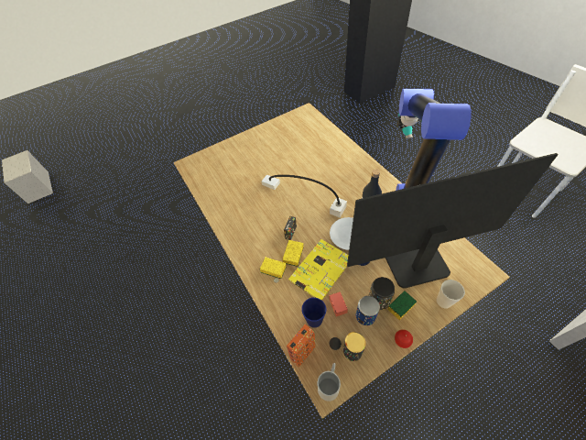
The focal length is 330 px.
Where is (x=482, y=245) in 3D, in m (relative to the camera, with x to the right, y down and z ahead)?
(1.335, 0.178, 2.325)

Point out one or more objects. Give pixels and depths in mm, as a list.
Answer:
- box [301, 345]: 1022 mm
- sponge [293, 253]: 1382 mm
- book [320, 269]: 1349 mm

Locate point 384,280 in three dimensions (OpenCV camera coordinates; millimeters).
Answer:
(329, 217, 1190)

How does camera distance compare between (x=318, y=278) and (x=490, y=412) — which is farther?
(x=490, y=412)

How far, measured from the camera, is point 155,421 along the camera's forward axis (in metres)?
1.823

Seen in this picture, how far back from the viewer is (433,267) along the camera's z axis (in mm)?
1325

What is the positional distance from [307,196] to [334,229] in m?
0.239

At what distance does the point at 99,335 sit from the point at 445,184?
2.232m

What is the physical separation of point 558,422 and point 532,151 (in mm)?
1591

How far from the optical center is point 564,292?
6.846ft

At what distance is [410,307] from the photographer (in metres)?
1.205

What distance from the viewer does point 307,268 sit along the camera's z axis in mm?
1358

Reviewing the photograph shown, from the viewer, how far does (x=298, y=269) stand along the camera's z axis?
1359mm

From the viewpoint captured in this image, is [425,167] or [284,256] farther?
[284,256]

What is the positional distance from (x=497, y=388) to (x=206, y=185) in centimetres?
191.3

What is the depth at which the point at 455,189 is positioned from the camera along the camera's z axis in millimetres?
968

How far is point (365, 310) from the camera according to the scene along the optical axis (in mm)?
1139

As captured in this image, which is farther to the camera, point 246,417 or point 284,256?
point 246,417
